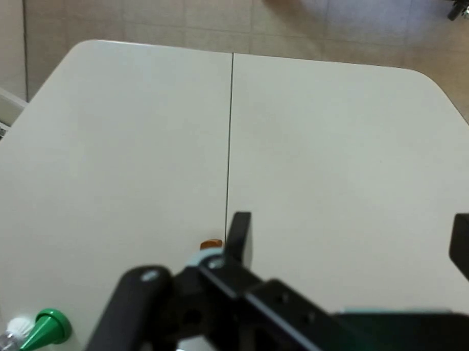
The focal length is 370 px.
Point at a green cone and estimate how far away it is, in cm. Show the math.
Pixel: (51, 330)
Opposite edges: (38, 313), (47, 345)
Span in pixels = sqrt((47 - 38)^2 + (345 - 313)^2) = 33 px
Physical span: about 5.8 cm
Distance = focal length * physical span / span in pixels = 370 * 5.8 / 33 = 65.0 cm
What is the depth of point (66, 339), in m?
0.679
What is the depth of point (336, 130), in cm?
45.0
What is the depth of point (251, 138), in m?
0.481
